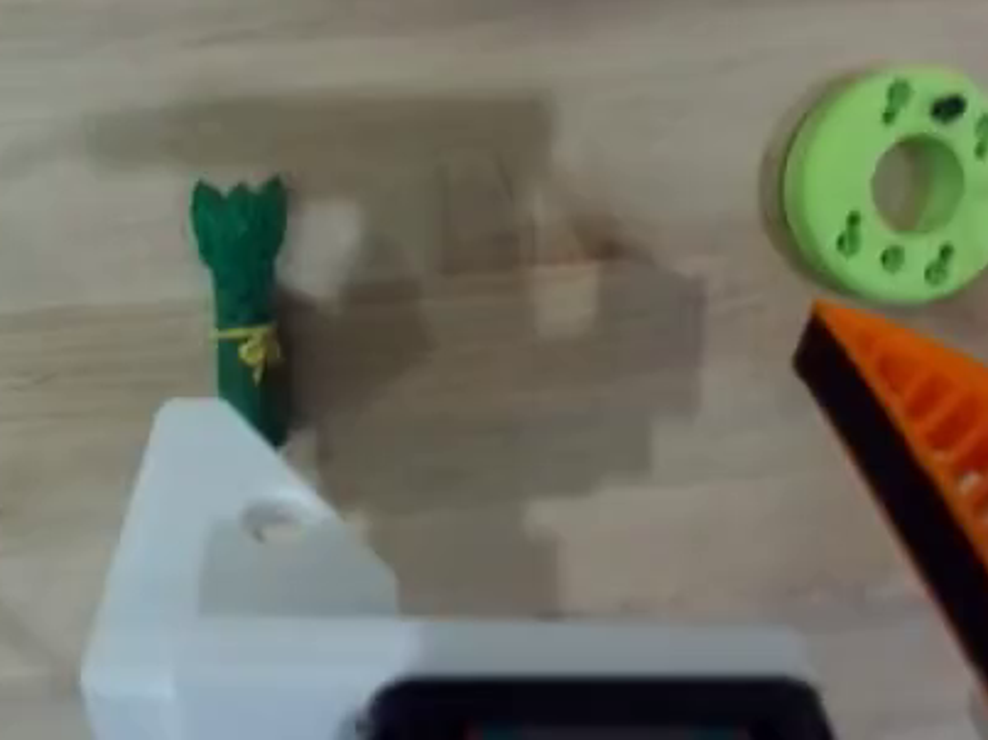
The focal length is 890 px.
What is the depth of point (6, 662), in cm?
34.2
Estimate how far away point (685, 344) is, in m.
0.358
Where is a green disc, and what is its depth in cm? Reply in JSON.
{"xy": [920, 111], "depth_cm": 33.7}
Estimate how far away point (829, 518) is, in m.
0.369
